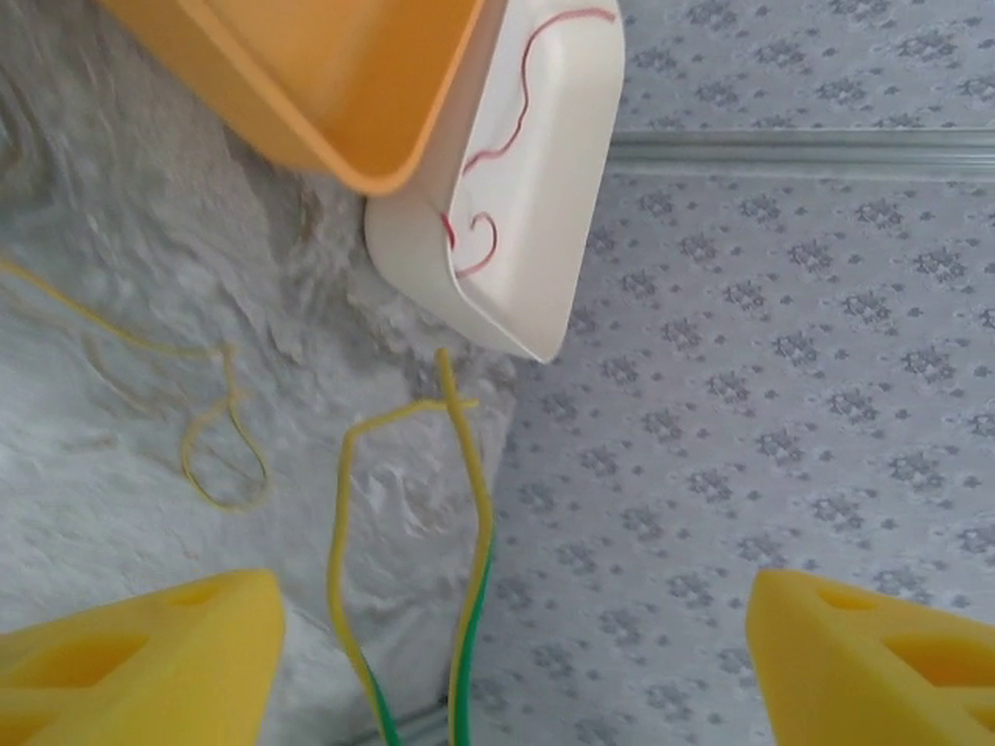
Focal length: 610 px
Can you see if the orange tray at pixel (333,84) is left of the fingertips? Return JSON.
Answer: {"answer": true}
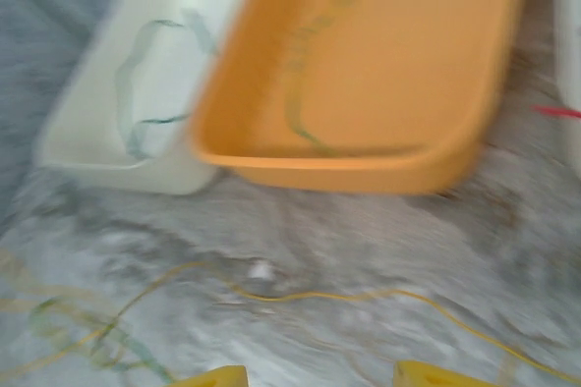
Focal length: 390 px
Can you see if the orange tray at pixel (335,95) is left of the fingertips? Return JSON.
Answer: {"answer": false}
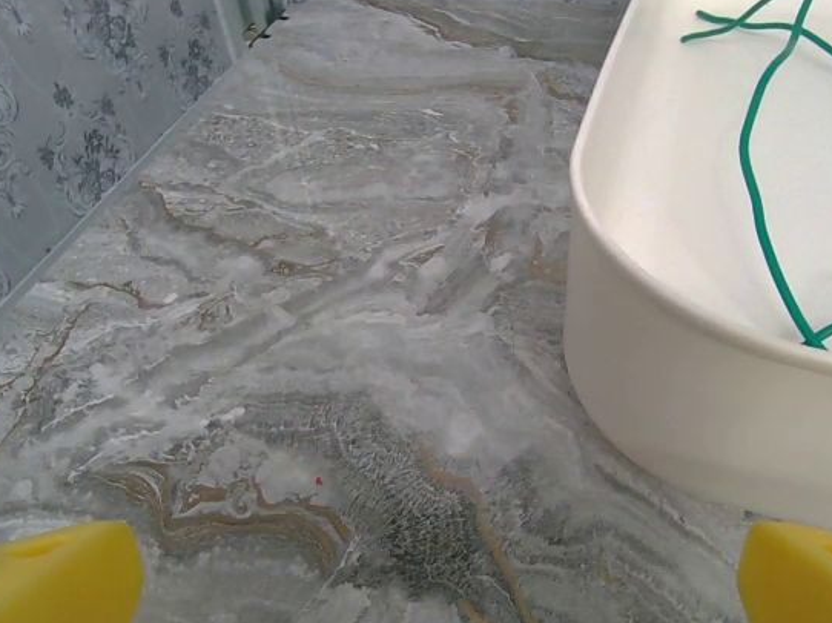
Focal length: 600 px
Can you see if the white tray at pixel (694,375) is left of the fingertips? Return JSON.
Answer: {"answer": false}
